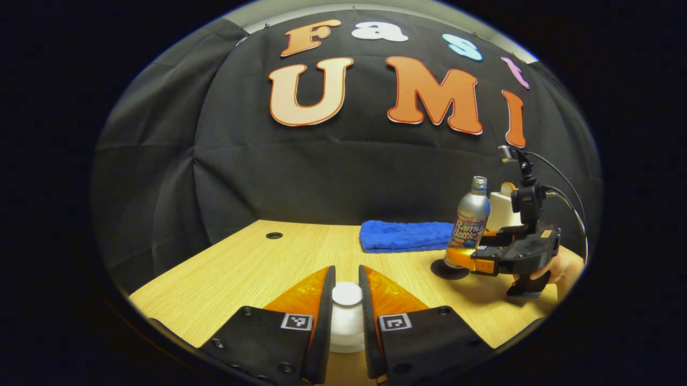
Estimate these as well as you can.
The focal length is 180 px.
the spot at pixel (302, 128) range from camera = 52.5 centimeters.
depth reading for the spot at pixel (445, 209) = 55.9 centimeters.
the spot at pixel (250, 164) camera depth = 56.7 centimeters.
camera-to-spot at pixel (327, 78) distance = 45.6 centimeters.
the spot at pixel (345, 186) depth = 57.8 centimeters.
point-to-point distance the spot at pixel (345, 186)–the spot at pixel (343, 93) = 36.1 centimeters.
